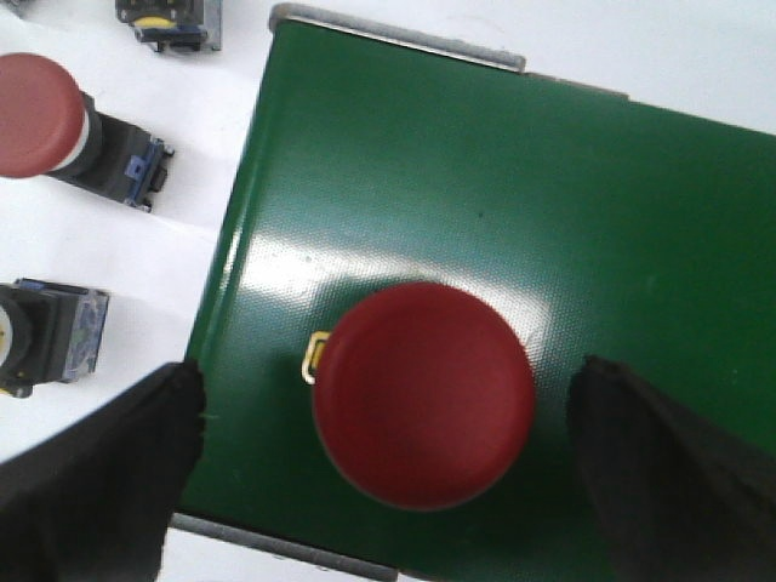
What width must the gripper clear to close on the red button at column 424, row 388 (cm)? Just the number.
4.9
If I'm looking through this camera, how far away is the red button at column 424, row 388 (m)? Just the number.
0.131
